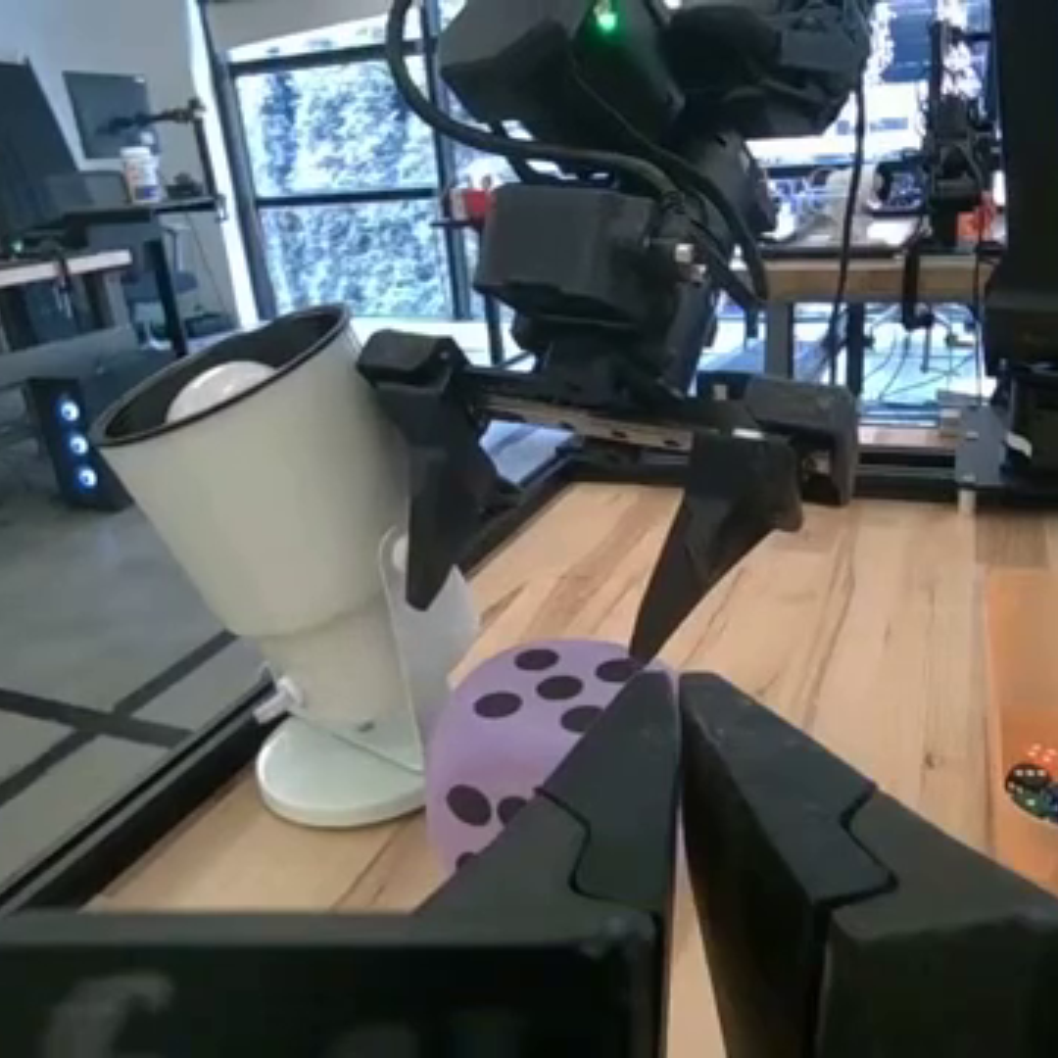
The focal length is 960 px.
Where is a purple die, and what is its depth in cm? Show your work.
Position in the image: (527, 703)
Edge pixels: (426, 822), (578, 642)
Span in the image = √((578 − 426)² + (822 − 642)²) = 236 px
Actual span ≈ 8.5 cm
Depth = focal length × actual span / span in the image = 960 × 8.5 / 236 = 34.6 cm
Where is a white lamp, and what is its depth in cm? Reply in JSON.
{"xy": [248, 442], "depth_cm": 32.4}
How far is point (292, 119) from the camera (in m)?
4.99
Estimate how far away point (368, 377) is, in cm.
35.2
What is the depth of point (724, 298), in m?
0.35
